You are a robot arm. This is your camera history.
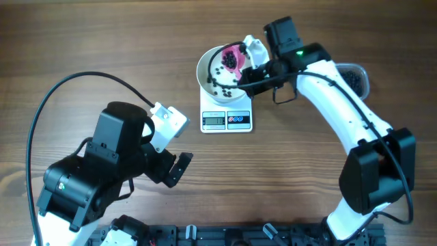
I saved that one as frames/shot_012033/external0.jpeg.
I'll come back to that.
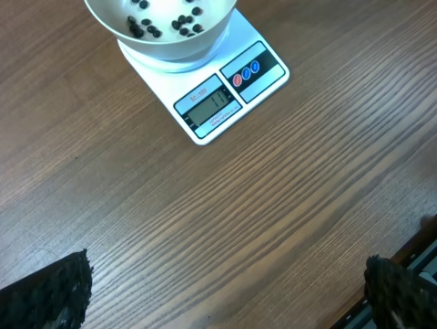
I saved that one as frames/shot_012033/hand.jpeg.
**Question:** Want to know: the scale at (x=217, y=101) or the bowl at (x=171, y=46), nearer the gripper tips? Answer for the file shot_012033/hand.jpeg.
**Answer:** The bowl.

